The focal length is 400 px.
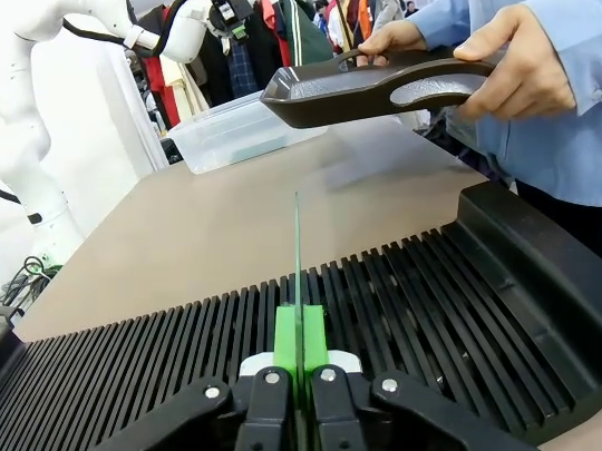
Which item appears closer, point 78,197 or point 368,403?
point 368,403

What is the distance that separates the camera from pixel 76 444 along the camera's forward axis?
18.8 centimetres

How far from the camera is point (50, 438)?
195 millimetres

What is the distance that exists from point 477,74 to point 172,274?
0.355 m

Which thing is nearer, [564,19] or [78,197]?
[564,19]

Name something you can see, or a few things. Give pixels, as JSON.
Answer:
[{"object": "board", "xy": [298, 266]}]

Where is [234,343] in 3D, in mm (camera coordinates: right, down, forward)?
(-41, 74, 243)

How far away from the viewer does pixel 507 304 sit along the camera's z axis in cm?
19.3

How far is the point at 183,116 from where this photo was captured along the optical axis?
1944mm

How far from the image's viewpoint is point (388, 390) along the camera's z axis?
0.327 feet

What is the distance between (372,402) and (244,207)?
0.448 meters

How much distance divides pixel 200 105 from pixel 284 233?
1.697 metres

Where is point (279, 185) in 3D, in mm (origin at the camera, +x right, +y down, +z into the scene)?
(-31, -57, 570)

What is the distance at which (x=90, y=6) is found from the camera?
2.431 feet

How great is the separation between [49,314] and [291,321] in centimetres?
41.2

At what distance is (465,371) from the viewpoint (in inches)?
6.60

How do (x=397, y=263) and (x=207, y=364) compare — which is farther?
(x=397, y=263)

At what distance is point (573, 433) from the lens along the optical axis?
133 mm
